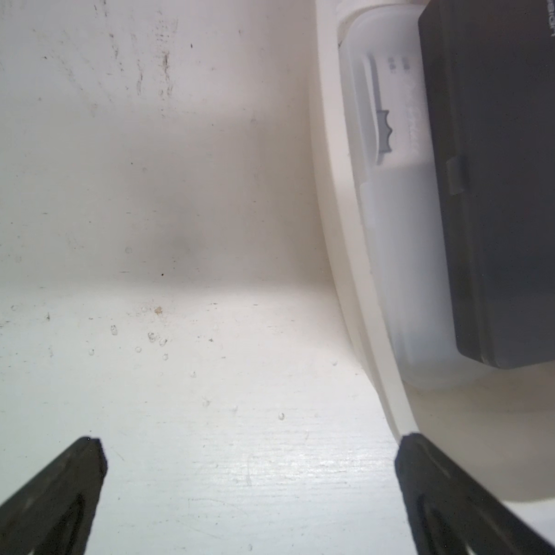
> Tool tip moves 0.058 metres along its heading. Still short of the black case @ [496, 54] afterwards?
Yep.
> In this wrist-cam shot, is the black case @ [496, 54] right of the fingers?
Yep.
